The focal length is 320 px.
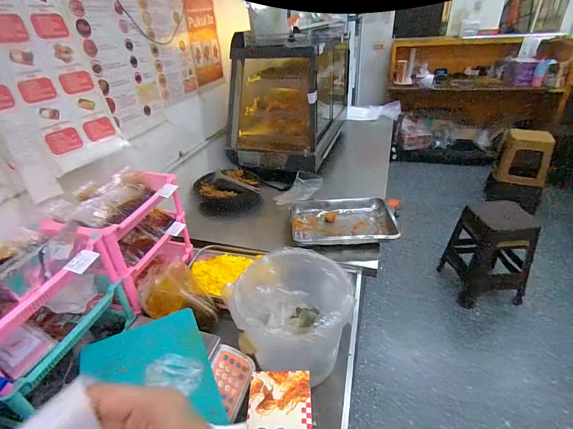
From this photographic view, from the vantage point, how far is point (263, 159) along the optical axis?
1.521m

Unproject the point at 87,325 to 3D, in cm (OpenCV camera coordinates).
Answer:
(-44.0, 24.6, 69.9)

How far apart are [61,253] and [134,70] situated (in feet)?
2.346

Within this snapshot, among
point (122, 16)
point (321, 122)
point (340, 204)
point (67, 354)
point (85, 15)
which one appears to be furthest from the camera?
point (321, 122)

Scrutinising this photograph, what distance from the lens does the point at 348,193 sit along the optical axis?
2501 mm

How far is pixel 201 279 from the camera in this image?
954 millimetres

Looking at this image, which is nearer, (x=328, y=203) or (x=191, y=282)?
(x=191, y=282)

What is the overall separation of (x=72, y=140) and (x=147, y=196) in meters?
0.233

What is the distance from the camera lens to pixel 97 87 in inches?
34.80

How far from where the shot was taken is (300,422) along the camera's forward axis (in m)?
0.524

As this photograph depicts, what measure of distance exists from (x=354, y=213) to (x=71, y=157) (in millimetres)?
952

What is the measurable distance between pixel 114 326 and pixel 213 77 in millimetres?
1214

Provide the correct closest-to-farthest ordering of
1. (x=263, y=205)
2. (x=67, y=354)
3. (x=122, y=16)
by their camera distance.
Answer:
1. (x=67, y=354)
2. (x=122, y=16)
3. (x=263, y=205)

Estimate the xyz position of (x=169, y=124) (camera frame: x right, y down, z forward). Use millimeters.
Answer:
(-468, -361, 1265)

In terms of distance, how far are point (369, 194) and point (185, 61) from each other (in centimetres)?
161.2

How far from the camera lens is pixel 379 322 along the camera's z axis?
2.071 m

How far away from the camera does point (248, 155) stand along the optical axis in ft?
5.237

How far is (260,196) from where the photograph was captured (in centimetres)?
151.3

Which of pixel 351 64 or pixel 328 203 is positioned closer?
pixel 328 203

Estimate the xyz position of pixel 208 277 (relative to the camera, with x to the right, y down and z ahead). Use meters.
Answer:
(-0.238, 0.191, 0.964)

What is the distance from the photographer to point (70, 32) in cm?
82.7

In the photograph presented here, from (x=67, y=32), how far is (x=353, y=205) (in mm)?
1070
